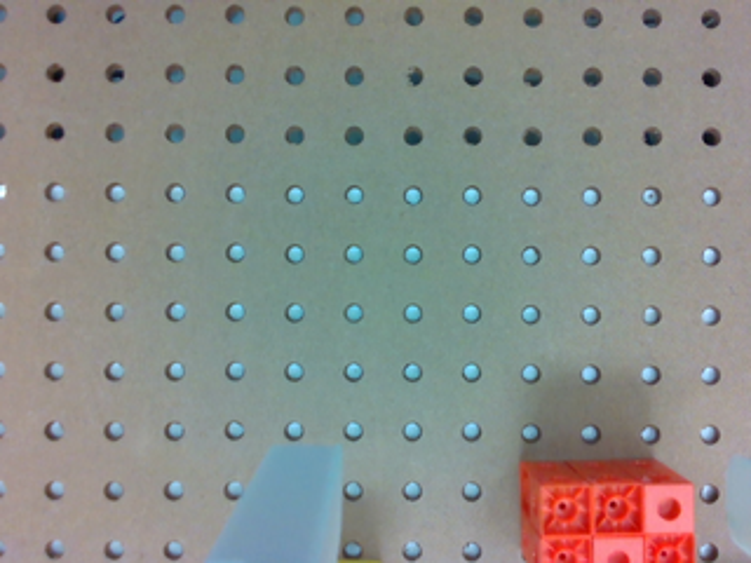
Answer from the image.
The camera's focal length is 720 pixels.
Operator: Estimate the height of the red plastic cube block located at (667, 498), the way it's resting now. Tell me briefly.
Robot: I'd say 3.9cm.
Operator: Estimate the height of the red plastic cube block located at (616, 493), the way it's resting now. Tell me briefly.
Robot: I'd say 3.8cm.
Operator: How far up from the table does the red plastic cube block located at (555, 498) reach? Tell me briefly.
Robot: Its top is 3.7cm up.
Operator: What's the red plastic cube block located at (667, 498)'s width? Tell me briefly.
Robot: About 1.9cm.
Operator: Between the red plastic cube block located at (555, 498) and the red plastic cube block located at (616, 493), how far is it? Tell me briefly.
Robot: It comes to 2.3cm.
